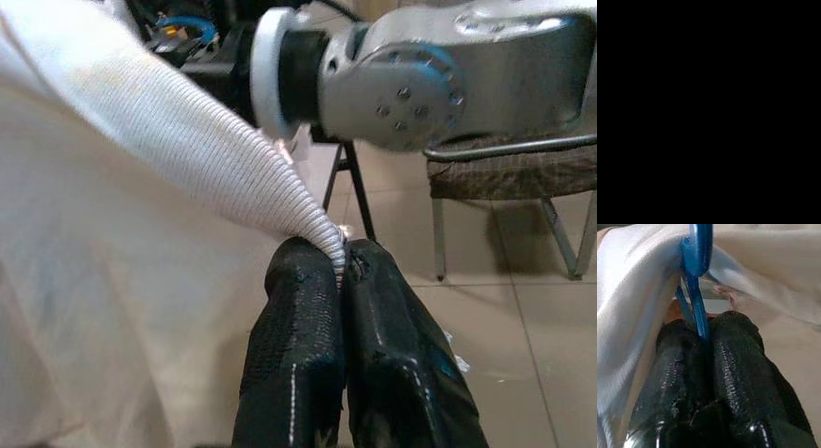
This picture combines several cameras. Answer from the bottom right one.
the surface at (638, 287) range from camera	9.1 centimeters
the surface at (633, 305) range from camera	9.1 centimeters
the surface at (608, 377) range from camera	9.0 centimeters
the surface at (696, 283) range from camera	8.7 centimeters
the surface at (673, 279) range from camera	9.5 centimeters
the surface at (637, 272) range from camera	9.1 centimeters
